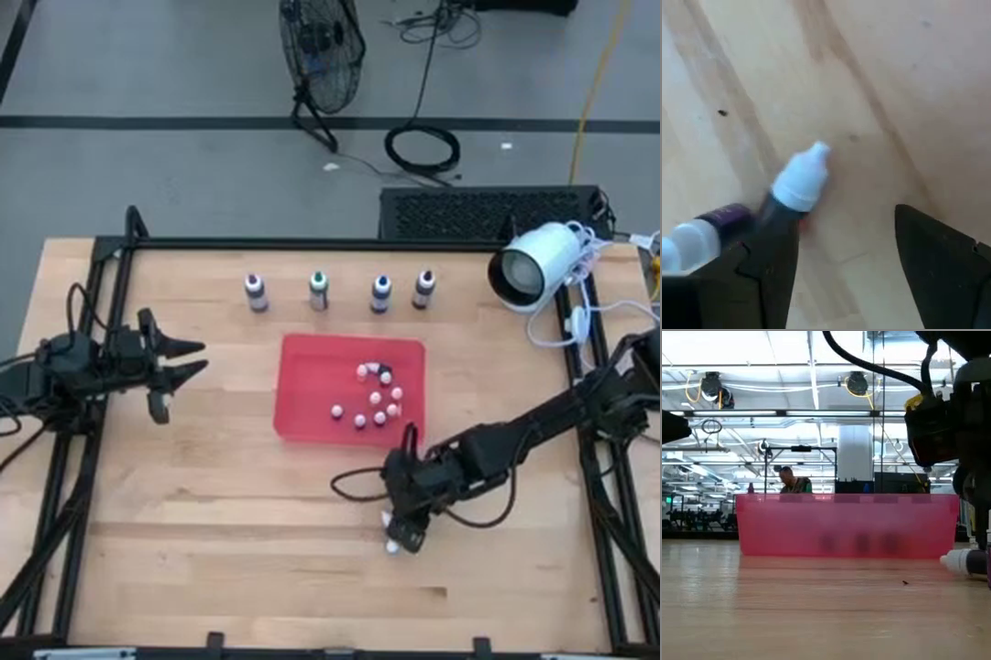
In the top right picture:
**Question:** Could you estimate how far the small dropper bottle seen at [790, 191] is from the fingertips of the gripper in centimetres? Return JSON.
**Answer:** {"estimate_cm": 2.3}

